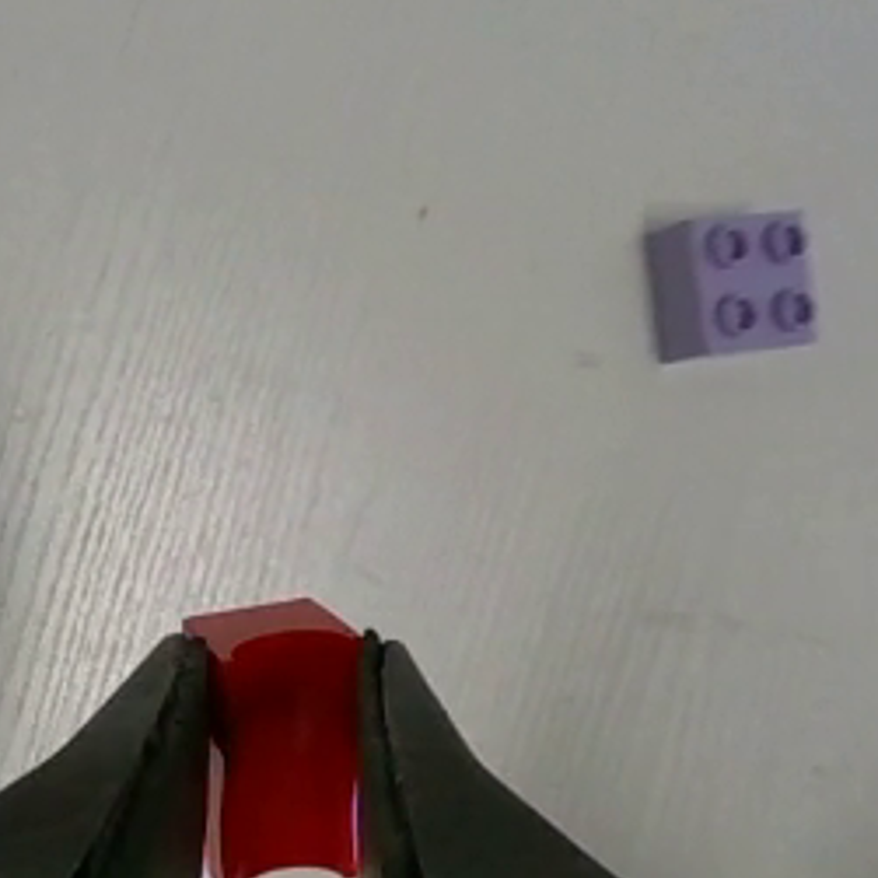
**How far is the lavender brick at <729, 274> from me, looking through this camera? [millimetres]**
315 millimetres

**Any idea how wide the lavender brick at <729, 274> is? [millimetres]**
37 millimetres

